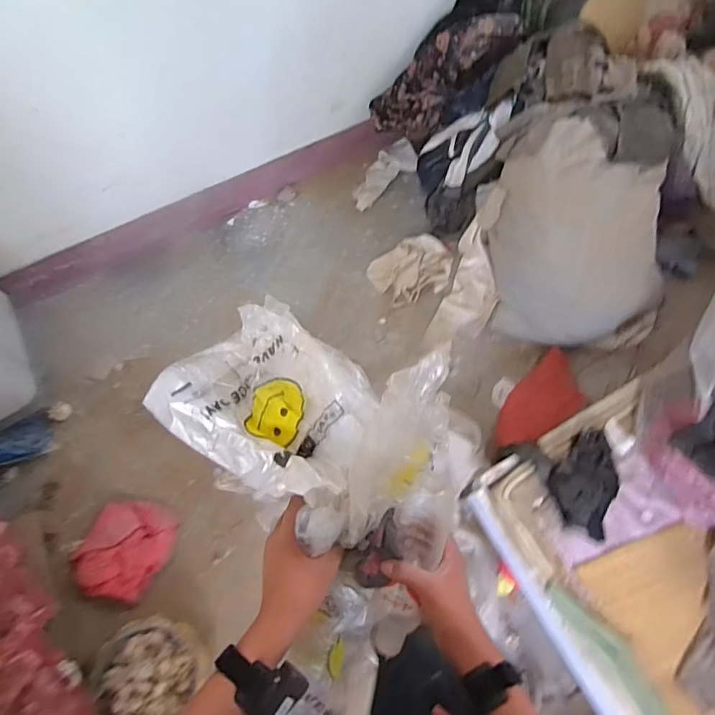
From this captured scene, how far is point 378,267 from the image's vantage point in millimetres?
1762

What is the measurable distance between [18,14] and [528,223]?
145.3 cm

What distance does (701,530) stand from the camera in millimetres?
1155

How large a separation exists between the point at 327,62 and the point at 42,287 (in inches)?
48.87

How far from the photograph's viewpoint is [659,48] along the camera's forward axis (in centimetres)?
177.3

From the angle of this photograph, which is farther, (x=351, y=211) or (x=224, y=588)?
(x=351, y=211)

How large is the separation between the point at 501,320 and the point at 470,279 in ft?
0.671

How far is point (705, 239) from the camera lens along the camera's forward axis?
176.9 centimetres

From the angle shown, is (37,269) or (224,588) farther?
(37,269)

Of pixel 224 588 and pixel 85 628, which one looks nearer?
pixel 85 628

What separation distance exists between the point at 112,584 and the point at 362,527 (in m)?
1.129

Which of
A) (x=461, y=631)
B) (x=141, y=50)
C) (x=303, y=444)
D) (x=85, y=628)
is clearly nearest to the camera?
(x=461, y=631)

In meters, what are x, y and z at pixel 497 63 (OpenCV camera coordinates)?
(0.437, -0.918, 1.508)

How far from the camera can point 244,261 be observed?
1807 mm

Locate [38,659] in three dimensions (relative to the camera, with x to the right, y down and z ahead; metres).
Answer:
(-0.727, 0.690, 1.101)

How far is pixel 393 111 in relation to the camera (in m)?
1.681

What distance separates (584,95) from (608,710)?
1.525 metres

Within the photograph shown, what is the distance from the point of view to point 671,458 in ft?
3.784

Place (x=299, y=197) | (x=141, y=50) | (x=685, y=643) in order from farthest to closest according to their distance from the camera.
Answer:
(x=299, y=197)
(x=141, y=50)
(x=685, y=643)

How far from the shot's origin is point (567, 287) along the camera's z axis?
1.500 meters

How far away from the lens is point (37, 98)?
1349 millimetres

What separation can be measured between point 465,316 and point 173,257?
1.082 m

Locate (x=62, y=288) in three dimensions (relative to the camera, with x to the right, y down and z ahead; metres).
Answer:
(-1.009, -0.238, 1.655)
